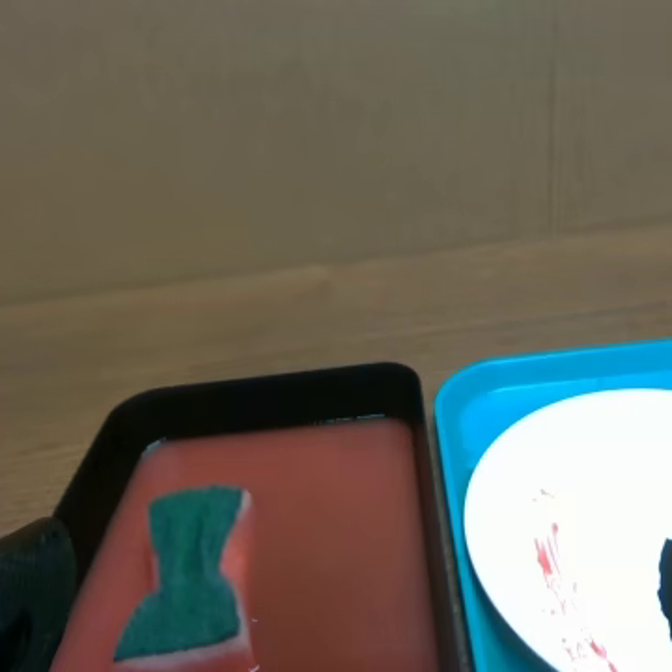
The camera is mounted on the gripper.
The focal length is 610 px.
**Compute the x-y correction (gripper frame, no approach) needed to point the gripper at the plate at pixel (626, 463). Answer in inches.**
right: 5, down: 5

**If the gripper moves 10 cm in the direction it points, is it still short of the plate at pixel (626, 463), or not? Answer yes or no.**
Yes.

